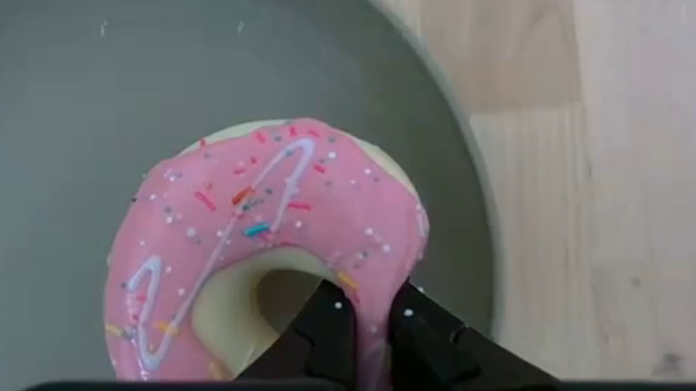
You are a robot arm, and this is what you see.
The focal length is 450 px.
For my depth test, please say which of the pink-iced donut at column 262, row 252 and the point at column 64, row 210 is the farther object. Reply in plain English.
Looking at the pink-iced donut at column 262, row 252 and the point at column 64, row 210, the one further back is the point at column 64, row 210.
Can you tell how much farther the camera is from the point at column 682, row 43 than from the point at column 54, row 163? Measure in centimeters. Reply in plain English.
Seen from the camera, the point at column 682, row 43 lies further off than the point at column 54, row 163 by about 2.3 cm.
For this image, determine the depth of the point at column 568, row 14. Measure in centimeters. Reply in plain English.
The distance between the lens and the point at column 568, row 14 is 14.8 cm.
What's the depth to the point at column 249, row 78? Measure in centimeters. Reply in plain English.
Measured from the camera, the point at column 249, row 78 is 13.8 cm away.
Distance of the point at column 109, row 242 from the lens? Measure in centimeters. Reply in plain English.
From the viewpoint of this photo, the point at column 109, row 242 is 12.9 cm away.
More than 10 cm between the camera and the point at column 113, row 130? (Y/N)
Y
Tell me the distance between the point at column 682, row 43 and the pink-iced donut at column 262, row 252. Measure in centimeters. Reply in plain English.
A straight line from the point at column 682, row 43 to the pink-iced donut at column 262, row 252 would be 14.8 cm long.
